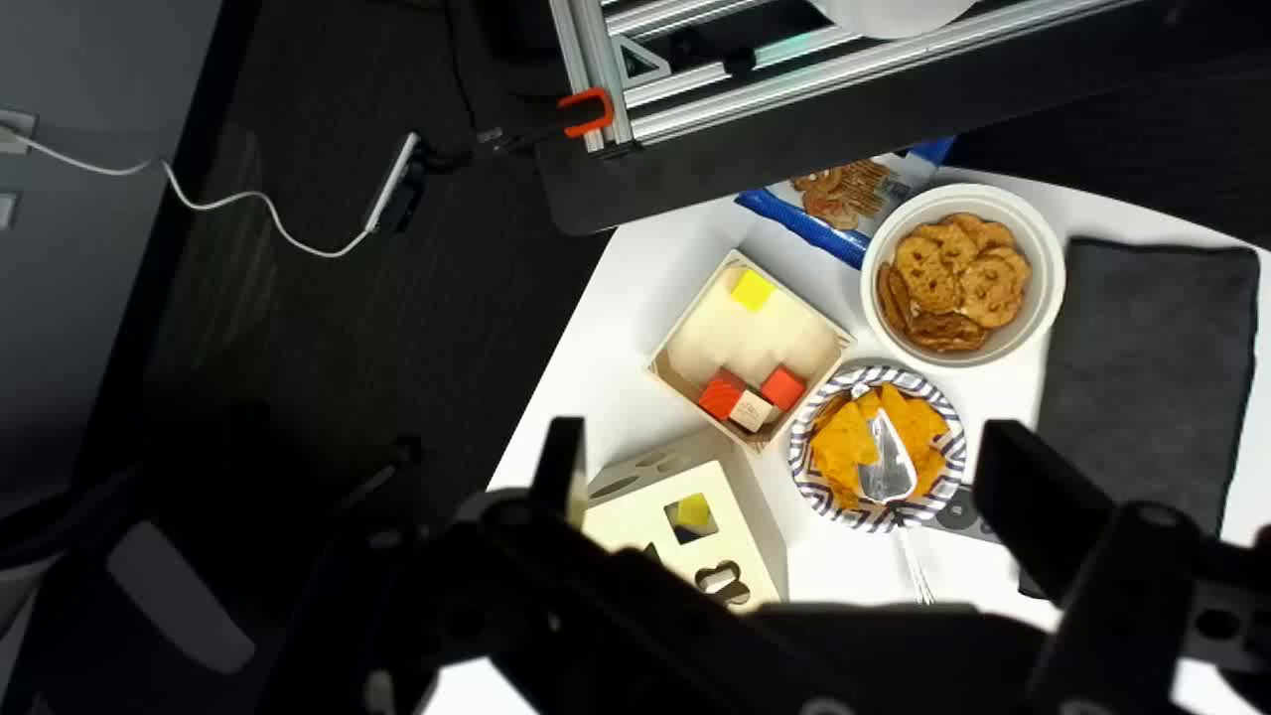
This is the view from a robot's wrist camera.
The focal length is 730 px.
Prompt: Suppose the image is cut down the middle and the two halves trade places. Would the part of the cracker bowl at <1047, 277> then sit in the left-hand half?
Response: Yes.

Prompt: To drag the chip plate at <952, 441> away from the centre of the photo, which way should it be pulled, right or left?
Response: Right.

